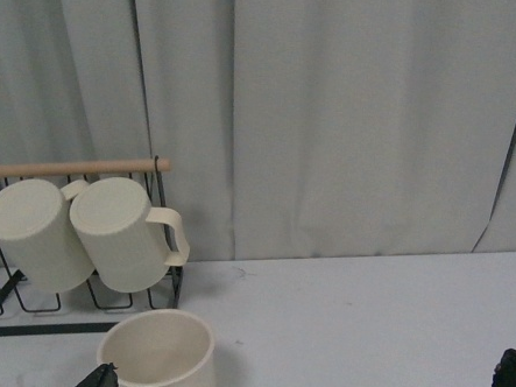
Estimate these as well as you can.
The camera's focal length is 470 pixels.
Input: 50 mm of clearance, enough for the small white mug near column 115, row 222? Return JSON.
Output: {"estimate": false}
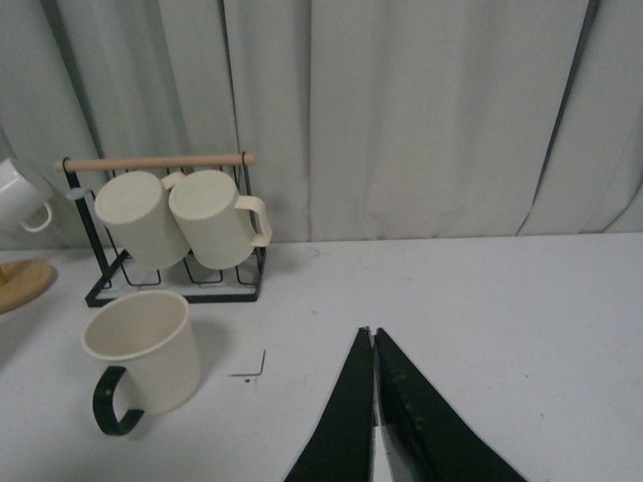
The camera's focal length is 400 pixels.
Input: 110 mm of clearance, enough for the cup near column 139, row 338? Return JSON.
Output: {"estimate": true}
